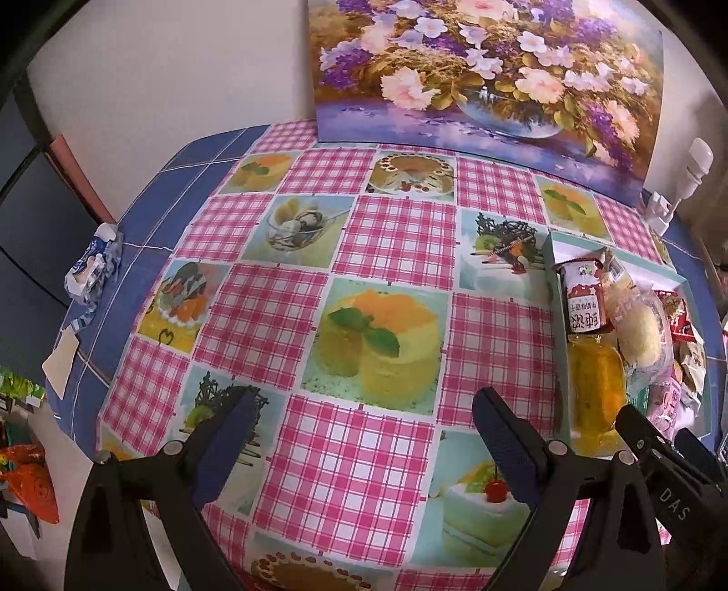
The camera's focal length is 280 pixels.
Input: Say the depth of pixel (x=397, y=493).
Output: 18.2cm
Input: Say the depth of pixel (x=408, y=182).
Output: 34.3cm
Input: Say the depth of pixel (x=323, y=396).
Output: 22.7cm
